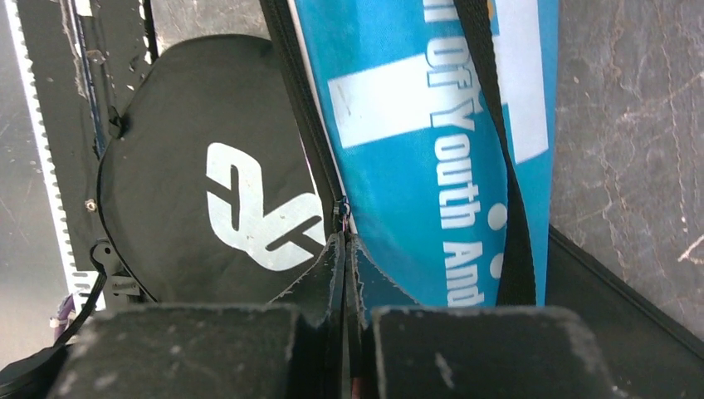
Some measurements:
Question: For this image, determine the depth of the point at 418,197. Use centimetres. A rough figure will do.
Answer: 15 centimetres

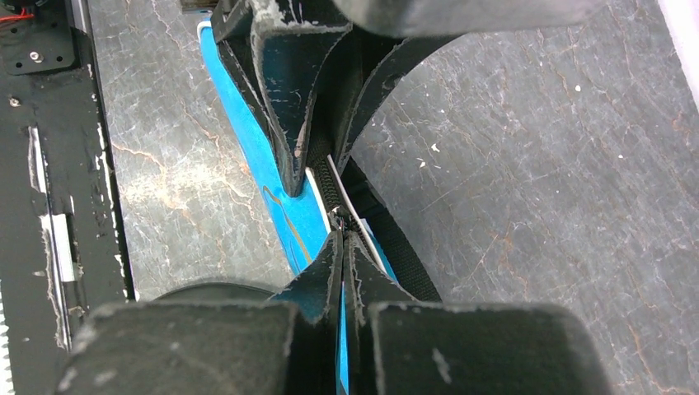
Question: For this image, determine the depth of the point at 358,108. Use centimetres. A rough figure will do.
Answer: 14 centimetres

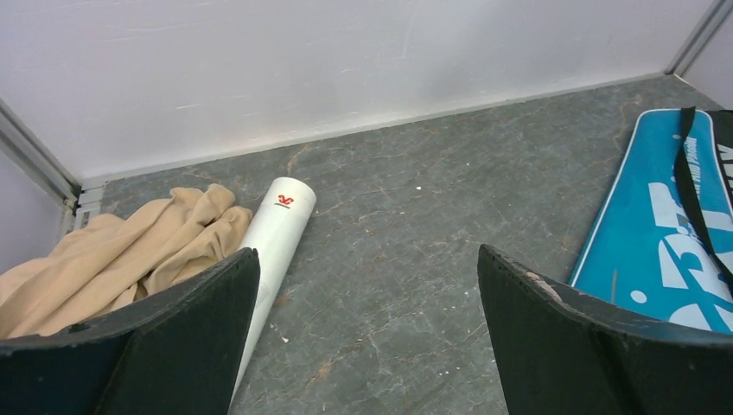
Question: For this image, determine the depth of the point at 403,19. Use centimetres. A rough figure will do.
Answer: 55 centimetres

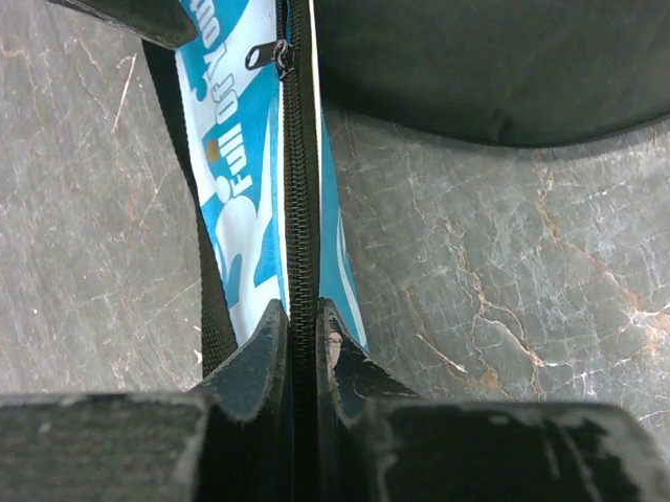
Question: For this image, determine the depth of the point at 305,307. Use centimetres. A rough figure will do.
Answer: 12 centimetres

